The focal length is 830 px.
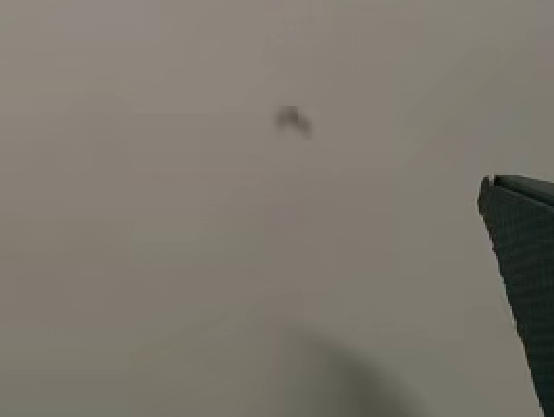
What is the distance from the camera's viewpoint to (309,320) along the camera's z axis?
123mm

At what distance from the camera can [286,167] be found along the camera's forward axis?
150 mm

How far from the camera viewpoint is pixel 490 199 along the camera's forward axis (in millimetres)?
105

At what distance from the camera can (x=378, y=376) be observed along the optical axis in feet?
0.385

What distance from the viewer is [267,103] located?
16.5 centimetres

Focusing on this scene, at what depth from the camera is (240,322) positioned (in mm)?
121

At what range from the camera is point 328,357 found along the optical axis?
11.9 centimetres

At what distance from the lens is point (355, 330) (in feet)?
0.402
